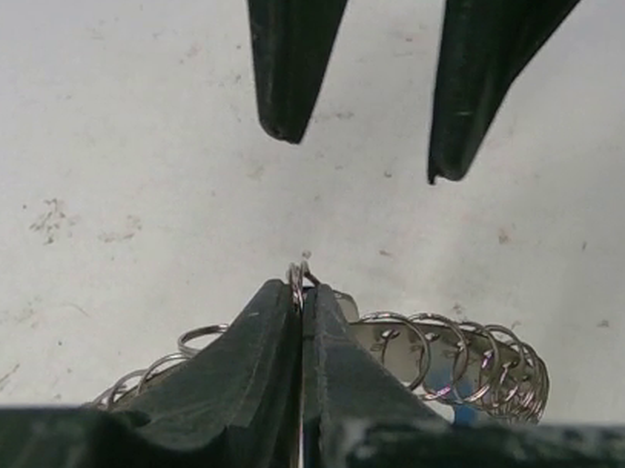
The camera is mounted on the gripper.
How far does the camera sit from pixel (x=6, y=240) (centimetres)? From where the picture was taken, pixel (x=6, y=240) is about 40 centimetres away.
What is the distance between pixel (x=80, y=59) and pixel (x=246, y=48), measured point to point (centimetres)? The direct distance between pixel (x=80, y=59) and pixel (x=246, y=48) works out to 13 centimetres.
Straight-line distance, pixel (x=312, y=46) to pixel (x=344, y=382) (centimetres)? Pixel (x=344, y=382) lies at a distance from pixel (x=312, y=46) of about 9 centimetres.
